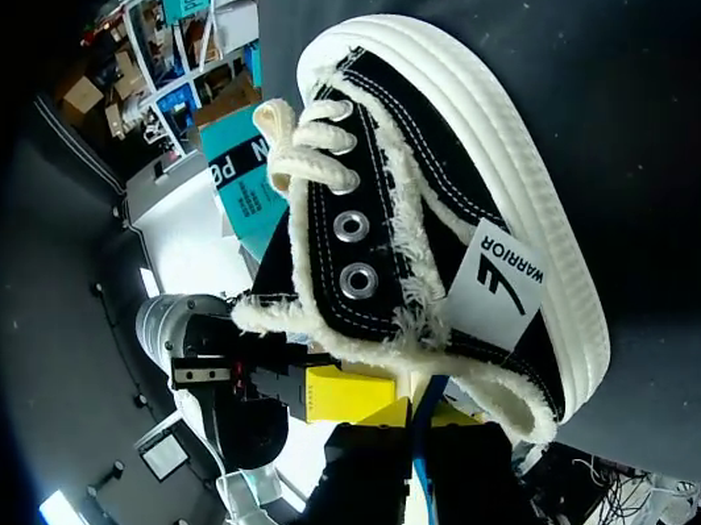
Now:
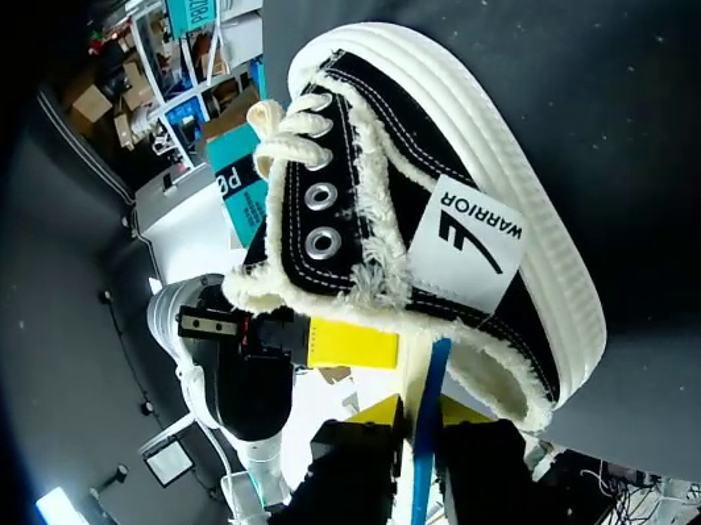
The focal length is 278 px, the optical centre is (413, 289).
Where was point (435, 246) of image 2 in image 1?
[473, 289]
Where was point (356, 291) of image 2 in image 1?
[401, 336]
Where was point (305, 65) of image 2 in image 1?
[319, 63]
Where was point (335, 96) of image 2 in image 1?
[356, 106]
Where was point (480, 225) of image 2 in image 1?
[511, 270]
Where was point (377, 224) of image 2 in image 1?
[415, 263]
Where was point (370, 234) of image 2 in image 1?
[409, 274]
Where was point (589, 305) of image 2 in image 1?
[603, 336]
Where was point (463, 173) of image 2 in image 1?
[498, 208]
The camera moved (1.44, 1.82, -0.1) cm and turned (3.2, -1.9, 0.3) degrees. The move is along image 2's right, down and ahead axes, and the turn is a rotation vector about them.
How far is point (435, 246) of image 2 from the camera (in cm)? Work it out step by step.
In image 1: (473, 289)
Lens distortion: small
With the camera's turn undone = (473, 289) rotated by (-3.2, 1.9, -0.3) degrees = (483, 304)
Parallax in y = 304 − 246 = 58 px
Pixels from centre = 304 − 289 = 15 px
Depth = (focal length × move down − pixels from centre × move ahead) ÷ parallax = (278 × 1.82 − 15 × (-0.1)) ÷ 58 = (505.96 − (-1.5)) ÷ 58 = 507.46 ÷ 58 = 8.7 cm
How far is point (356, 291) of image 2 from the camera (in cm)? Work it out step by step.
In image 1: (401, 336)
Lens distortion: small
With the camera's turn undone = (401, 336) rotated by (-3.2, 1.9, -0.3) degrees = (410, 352)
Parallax in y = 352 − 291 = 61 px
Pixels from centre = 352 − 289 = 63 px
Depth = (focal length × move down − pixels from centre × move ahead) ÷ parallax = (278 × 1.82 − 63 × (-0.1)) ÷ 61 = (505.96 − (-6.3)) ÷ 61 = 512.26 ÷ 61 = 8.4 cm
